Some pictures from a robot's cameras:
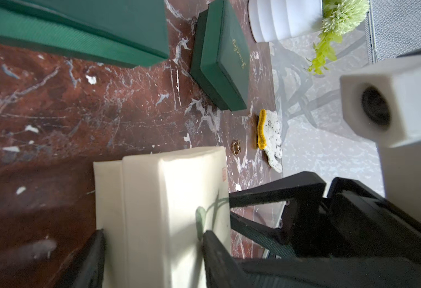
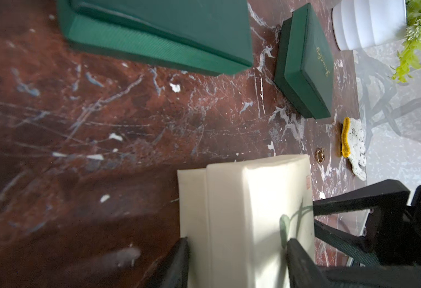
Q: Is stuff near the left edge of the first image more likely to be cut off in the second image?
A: no
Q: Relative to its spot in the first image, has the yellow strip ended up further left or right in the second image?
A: right
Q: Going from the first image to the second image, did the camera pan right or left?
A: left
